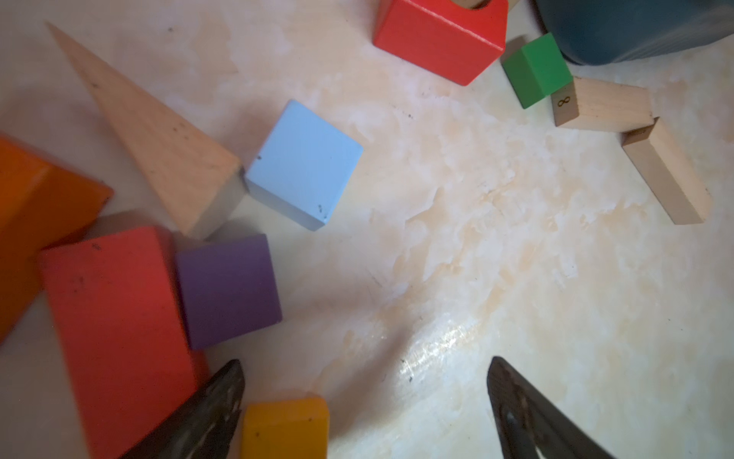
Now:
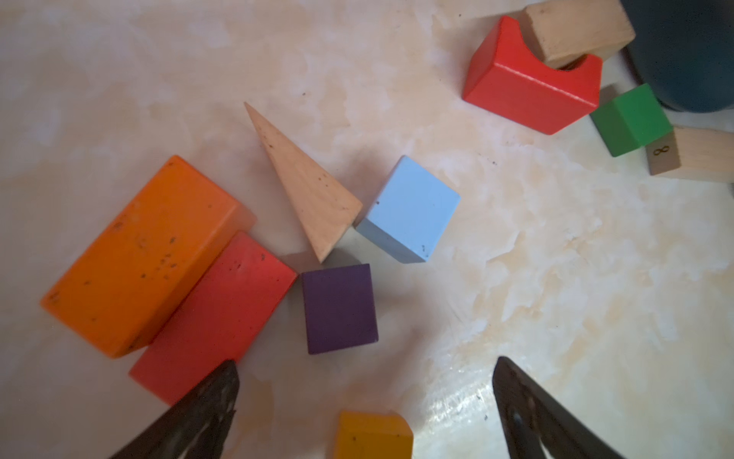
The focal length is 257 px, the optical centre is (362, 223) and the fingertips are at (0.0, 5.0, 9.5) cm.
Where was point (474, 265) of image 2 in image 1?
[394, 226]
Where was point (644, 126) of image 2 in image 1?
[548, 75]
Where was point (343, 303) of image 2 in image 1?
[233, 283]
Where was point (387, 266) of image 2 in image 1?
[294, 235]
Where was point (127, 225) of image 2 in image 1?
out of view
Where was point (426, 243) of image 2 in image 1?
[323, 202]
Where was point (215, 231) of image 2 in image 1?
[17, 205]
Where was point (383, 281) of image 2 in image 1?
[291, 253]
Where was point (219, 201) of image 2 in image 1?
[14, 163]
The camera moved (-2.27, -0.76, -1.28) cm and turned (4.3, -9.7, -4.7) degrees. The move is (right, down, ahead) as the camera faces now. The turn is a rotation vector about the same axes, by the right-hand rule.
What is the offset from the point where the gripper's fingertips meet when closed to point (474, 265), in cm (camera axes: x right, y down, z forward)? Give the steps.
Match in image 1: (394, 226)
Lens distortion: small
Corrected for the turn = (394, 226) rotated by (-4.3, 9.7, 4.7) degrees = (439, 250)
Shift in x = 439 − 474 = -35 px
Pixels from centre = 439 − 362 = 77 px
Depth = (focal length × move right − pixels from centre × move ahead) / shift = (257 × (-2.27) − 77 × (-1.28)) / (-35) = (-583.39 − (-98.56)) / (-35) = -484.83 / (-35) = 13.9 cm
Right of the camera ≈ 6.1 cm
Down from the camera ≈ 2.1 cm
From the fingertips = (right, down, depth) − fingertips = (6.1, 2.1, 13.9) − (0.0, 5.0, 9.5) = (6.1, -2.9, 4.4) cm
Would closing now pinch that exact spot? no
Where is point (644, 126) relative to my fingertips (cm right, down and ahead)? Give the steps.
Match in image 1: (548, 75)
Lens distortion: small, but non-square pixels can throw off triangulation
Estimated depth ≈ 14.5 cm
Right of the camera ≈ 16.0 cm
Down from the camera ≈ -5.1 cm
From the fingertips = (right, down, depth) − fingertips = (16.0, -5.1, 14.5) − (0.0, 5.0, 9.5) = (16.0, -10.1, 5.0) cm
Would closing now pinch that exact spot? no
